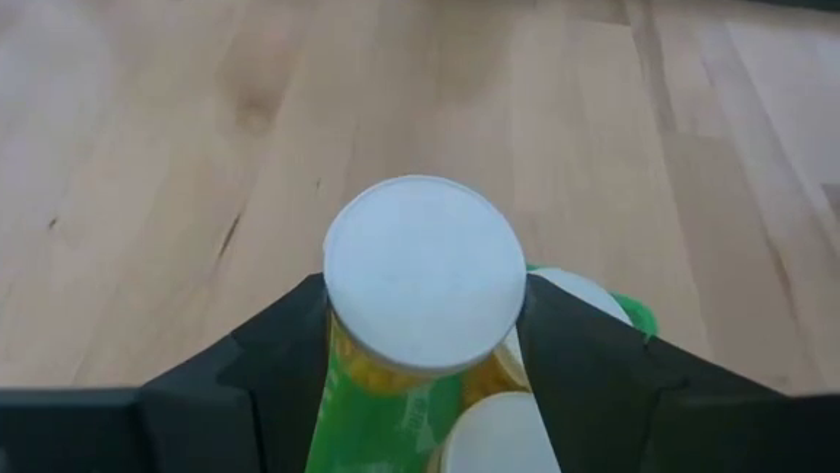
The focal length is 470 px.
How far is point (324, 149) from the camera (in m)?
0.270
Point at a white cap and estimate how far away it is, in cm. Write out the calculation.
Location: (425, 271)
Endpoints: (352, 202), (495, 345)
Size in pixels = √((495 - 352)² + (345 - 202)²) = 202 px
True size ≈ 4.5 cm
Depth = focal length · true size / size in pixels = 470 · 4.5 / 202 = 10.5 cm
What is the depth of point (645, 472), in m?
0.060
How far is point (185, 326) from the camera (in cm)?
21.1
